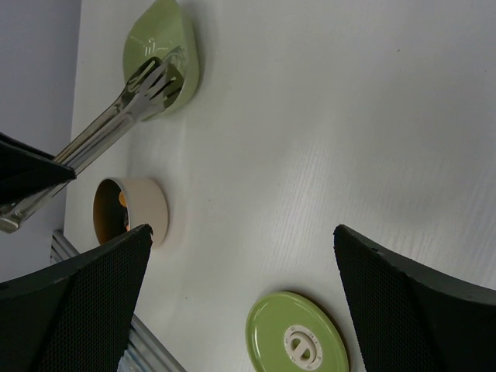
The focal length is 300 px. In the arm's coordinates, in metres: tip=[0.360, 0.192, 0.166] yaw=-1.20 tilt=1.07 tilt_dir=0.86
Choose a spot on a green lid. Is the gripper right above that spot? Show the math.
Green lid: at (291, 337)
Spot straight below the gripper: (353, 213)
Offset right in the picture ≈ -0.060 m
Offset up in the picture ≈ -0.125 m
Picture right, in the arm's axes = (cos(yaw), sin(yaw)) = (cos(-1.20), sin(-1.20)) = (0.362, -0.932)
Picture up, in the arm's axes = (-sin(yaw), cos(yaw)) = (0.932, 0.362)
Move = offset right · picture right + offset up · picture up = -0.060 · (0.362, -0.932) + (-0.125) · (0.932, 0.362) = (-0.138, 0.011) m
Target = tip + move = (0.360, 0.192) + (-0.138, 0.011) = (0.222, 0.203) m
Length of the move = √((-0.138)² + 0.011²) = 0.138 m
Lined up (within 0.02 m)? 0.138 ≥ 0.02, so no
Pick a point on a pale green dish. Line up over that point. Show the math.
Pale green dish: at (163, 34)
Spot straight below the gripper: (353, 213)
Offset right in the picture ≈ -0.271 m
Offset up in the picture ≈ 0.244 m
Picture right, in the arm's axes = (cos(yaw), sin(yaw)) = (cos(-1.20), sin(-1.20)) = (0.362, -0.932)
Picture up, in the arm's axes = (-sin(yaw), cos(yaw)) = (0.932, 0.362)
Move = offset right · picture right + offset up · picture up = -0.271 · (0.362, -0.932) + 0.244 · (0.932, 0.362) = (0.129, 0.341) m
Target = tip + move = (0.360, 0.192) + (0.129, 0.341) = (0.489, 0.533) m
Length of the move = √(0.129² + 0.341²) = 0.365 m
Already lined up (within 0.02 m)? 0.365 ≥ 0.02, so no
